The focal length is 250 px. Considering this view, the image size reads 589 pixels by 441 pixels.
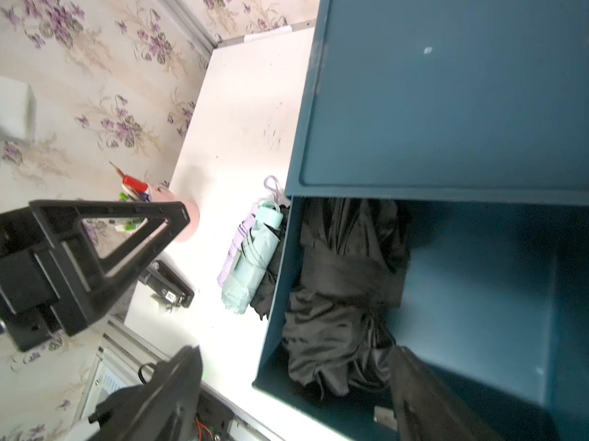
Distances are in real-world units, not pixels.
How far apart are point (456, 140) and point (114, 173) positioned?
2.203 feet

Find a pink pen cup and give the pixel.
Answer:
[187,232]

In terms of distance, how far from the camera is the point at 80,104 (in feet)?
1.638

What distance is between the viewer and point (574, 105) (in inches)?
4.74

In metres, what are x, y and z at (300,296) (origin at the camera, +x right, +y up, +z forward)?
(0.005, -0.055, 0.195)

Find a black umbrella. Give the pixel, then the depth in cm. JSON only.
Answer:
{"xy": [339, 286], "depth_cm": 18.1}

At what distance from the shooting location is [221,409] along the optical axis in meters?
0.402

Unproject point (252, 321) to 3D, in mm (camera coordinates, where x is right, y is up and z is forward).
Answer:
(-72, -161, 423)

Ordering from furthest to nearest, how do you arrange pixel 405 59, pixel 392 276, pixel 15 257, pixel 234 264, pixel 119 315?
pixel 119 315
pixel 234 264
pixel 392 276
pixel 405 59
pixel 15 257

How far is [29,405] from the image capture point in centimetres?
47.7

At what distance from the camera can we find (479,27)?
5.80 inches

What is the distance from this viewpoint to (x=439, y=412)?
0.066 meters

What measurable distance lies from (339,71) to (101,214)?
18.4 cm

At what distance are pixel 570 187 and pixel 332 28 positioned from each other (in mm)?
178

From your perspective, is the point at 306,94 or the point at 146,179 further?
the point at 146,179

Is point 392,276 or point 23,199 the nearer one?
point 392,276

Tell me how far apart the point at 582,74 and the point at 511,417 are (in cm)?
19.7

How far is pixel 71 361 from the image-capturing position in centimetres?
52.8

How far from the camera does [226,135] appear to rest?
0.560 meters
